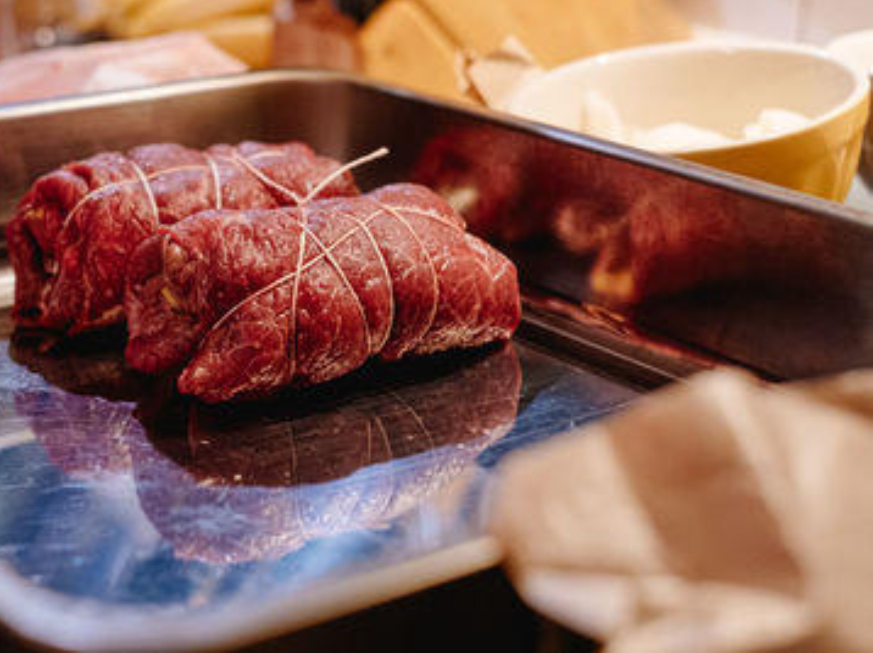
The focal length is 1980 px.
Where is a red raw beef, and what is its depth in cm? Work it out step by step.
Pixel: (310, 293)
Endpoints: (130, 313), (515, 269)
Span in the image = sqrt((515 - 130)^2 + (313 - 269)^2) = 388 px
Actual span: about 11.0 cm
Distance from the camera = focal length * actual span / span in the image = 1980 * 11.0 / 388 = 56.1 cm
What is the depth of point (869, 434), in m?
0.354
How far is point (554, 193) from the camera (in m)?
0.606
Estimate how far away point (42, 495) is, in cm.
52.2
